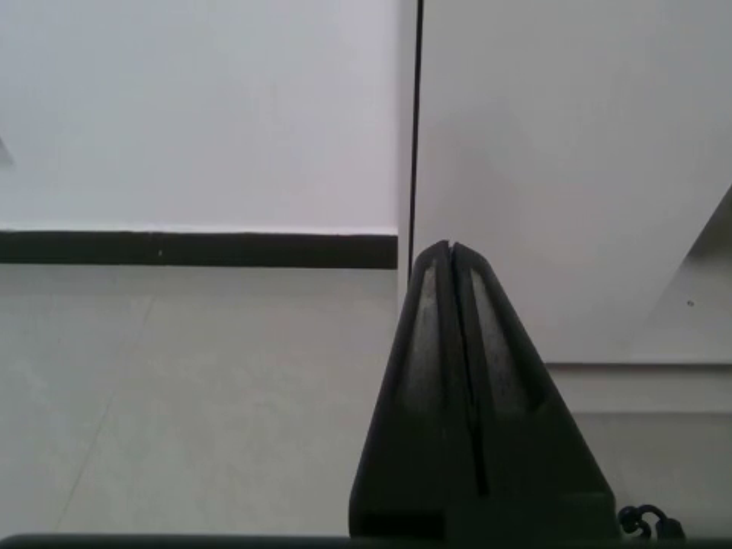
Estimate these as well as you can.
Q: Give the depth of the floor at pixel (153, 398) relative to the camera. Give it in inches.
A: 26.1
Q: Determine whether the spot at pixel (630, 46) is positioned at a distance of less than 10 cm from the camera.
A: Nope
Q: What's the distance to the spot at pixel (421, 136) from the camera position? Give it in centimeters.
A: 33.2
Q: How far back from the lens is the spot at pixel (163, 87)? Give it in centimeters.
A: 59.9
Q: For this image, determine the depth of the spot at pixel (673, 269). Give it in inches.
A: 16.0
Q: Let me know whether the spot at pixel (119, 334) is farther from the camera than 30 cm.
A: Yep
